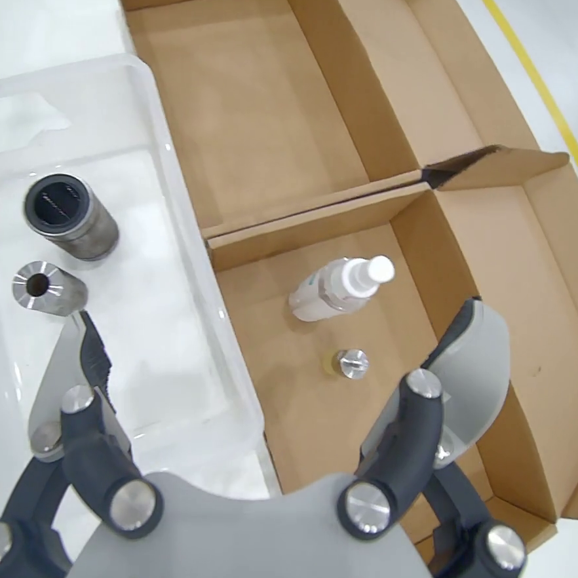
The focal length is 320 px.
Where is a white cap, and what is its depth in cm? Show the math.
Position in the image: (378, 270)
Opposite edges: (351, 286), (389, 258)
Size in the image = sqrt((389 - 351)^2 + (286 - 258)^2) = 47 px
Actual size: about 2.8 cm
Depth = focal length * actual size / size in the image = 320 * 2.8 / 47 = 19.1 cm
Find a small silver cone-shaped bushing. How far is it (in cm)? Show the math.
Position in the image: (43, 288)
Opposite edges: (45, 312), (55, 266)
Size in the image = sqrt((55 - 45)^2 + (312 - 266)^2) = 47 px
Actual size: about 3.7 cm
Depth = focal length * actual size / size in the image = 320 * 3.7 / 47 = 25.2 cm
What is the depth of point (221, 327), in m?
0.201
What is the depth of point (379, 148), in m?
0.318
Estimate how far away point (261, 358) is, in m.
0.294
